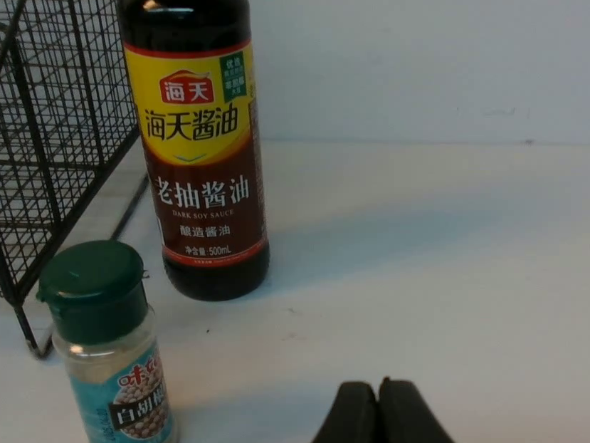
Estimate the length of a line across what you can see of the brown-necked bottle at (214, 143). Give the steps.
True size ≈ 5.9 cm
Edge pixels: (144, 149), (257, 140)
Size in the image = √((257 − 144)² + (149 − 140)²) = 113 px
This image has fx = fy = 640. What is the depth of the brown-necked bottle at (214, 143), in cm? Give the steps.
Depth = focal length × true size / size in the image = 640 × 5.9 / 113 = 33.4 cm
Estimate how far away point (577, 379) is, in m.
0.345
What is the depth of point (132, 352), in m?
0.250
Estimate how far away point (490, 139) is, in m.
0.602
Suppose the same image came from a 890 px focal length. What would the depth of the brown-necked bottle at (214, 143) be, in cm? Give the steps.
Depth = focal length × true size / size in the image = 890 × 5.9 / 113 = 46.5 cm
